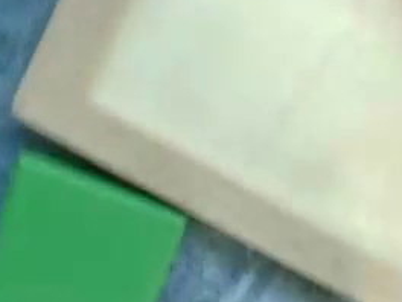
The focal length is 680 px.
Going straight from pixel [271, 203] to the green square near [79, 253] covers 39 millimetres.
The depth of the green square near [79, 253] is 134 millimetres.
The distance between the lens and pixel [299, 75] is 134 millimetres.
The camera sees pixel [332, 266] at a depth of 129 millimetres.
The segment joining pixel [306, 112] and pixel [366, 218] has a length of 24 millimetres.
